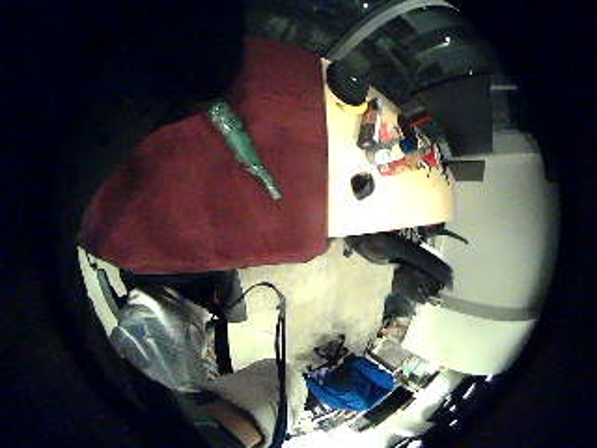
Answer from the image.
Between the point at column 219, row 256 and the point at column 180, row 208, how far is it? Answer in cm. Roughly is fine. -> 13
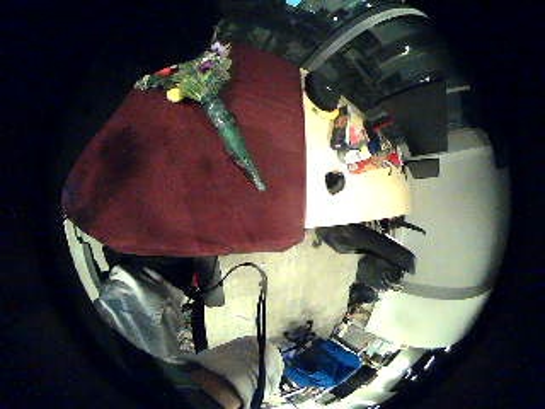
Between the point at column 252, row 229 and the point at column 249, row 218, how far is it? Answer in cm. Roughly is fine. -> 3
